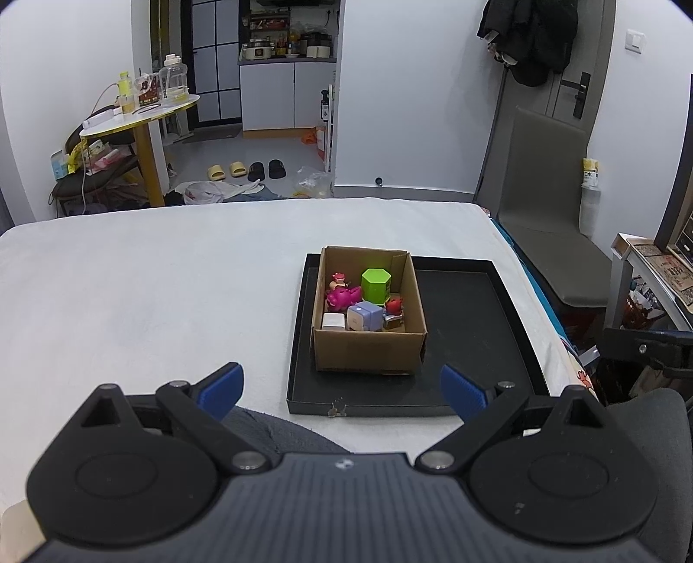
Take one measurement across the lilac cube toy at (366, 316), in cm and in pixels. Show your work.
Physical size ≈ 5.7 cm
Endpoints: (347, 316), (382, 316)
Size in the image = 382 − 347 = 35 px
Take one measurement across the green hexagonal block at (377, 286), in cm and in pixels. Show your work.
Physical size ≈ 4.9 cm
Endpoints: (361, 285), (389, 287)
Size in the image = √((389 − 361)² + (287 − 285)²) = 28 px
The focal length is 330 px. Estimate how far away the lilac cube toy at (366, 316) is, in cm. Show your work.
Depth = focal length × physical size ÷ size in the image = 330 × 5.7 ÷ 35 = 53.7 cm
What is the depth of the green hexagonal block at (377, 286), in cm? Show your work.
Depth = focal length × physical size ÷ size in the image = 330 × 4.9 ÷ 28 = 57.8 cm
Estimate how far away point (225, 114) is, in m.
2.84
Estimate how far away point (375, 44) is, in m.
1.26
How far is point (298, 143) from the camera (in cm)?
253.1
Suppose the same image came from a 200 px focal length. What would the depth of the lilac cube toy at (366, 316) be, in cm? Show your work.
Depth = focal length × physical size ÷ size in the image = 200 × 5.7 ÷ 35 = 32.6 cm
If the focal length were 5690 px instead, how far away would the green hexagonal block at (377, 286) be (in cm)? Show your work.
Depth = focal length × physical size ÷ size in the image = 5690 × 4.9 ÷ 28 = 995.8 cm
